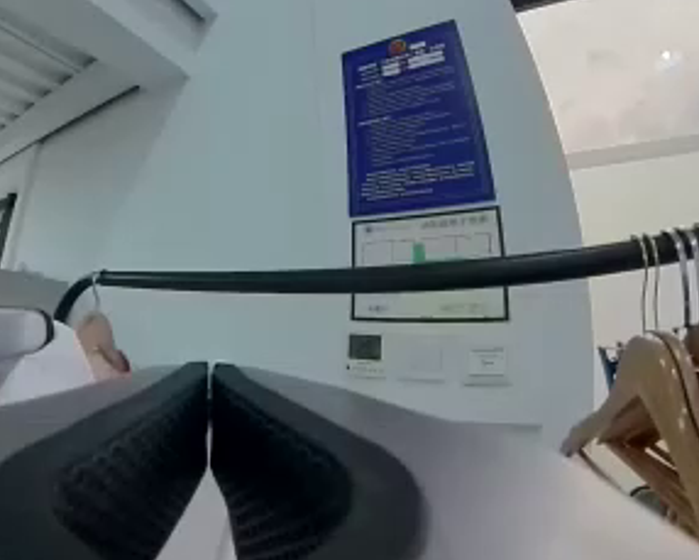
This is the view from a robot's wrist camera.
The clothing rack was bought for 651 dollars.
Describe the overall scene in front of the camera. A dark gripper with two ridged fingers is at the bottom of the view, facing a black horizontal rail with wooden hangers bunched at the right and another hanger at the left. Behind it is a pale wall with a blue poster, a framed sheet and some small wall plates.
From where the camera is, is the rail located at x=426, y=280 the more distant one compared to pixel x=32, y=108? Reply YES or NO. NO
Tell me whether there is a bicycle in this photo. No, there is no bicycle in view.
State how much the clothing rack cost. 651 dollars
